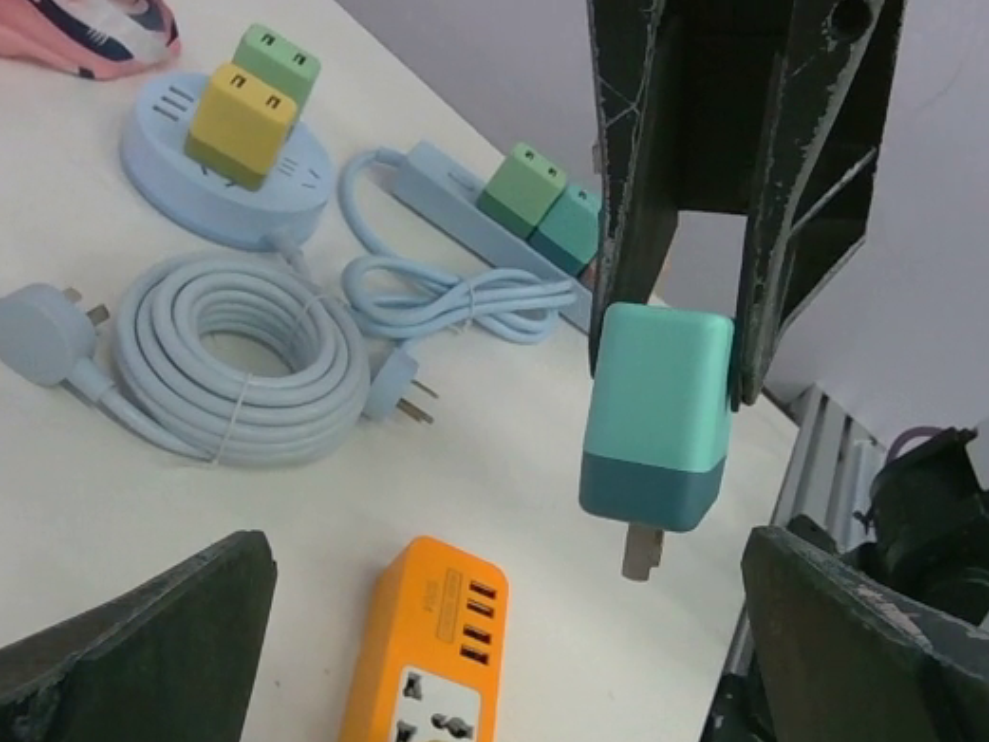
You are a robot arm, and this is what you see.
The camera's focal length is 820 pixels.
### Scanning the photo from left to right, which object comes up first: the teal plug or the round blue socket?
the round blue socket

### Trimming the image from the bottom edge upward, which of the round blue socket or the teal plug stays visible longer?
the round blue socket

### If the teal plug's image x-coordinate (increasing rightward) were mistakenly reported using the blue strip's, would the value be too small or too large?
too small

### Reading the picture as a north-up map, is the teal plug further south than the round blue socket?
yes

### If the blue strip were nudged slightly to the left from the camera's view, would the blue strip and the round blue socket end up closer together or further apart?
closer together

